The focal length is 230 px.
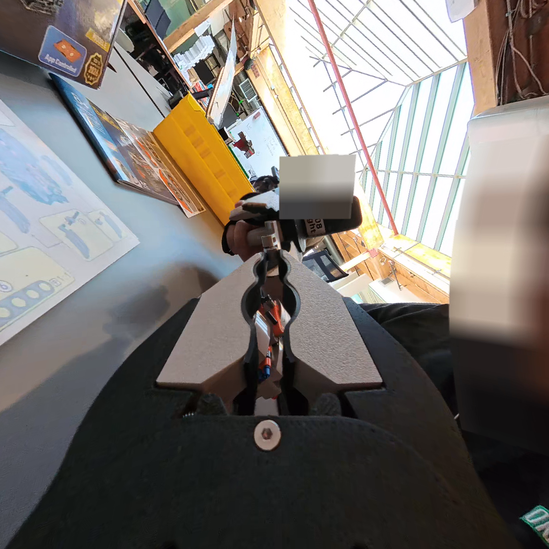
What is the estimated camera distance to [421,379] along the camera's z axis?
6.5cm

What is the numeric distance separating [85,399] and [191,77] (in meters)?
6.047

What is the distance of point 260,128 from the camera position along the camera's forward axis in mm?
3552

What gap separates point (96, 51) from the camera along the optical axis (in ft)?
0.746

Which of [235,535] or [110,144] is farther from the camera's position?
[110,144]

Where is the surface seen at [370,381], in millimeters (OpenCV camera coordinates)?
(27, 30, 65)

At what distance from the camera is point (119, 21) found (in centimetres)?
23.9

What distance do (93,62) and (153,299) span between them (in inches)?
9.92

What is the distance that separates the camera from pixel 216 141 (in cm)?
46.7

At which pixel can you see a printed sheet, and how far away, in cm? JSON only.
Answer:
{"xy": [44, 222], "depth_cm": 13.6}

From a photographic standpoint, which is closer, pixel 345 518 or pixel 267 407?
pixel 345 518

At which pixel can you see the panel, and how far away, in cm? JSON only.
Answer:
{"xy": [268, 236], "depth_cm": 15.7}

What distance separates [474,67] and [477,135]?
612 millimetres

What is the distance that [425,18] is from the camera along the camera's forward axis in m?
3.552

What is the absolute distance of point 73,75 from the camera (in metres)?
0.219

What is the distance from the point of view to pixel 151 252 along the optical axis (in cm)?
22.0

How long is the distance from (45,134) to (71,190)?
0.057m

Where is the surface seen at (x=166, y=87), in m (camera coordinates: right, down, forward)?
(-1.784, -3.096, 3.816)

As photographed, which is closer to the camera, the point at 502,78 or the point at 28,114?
the point at 28,114
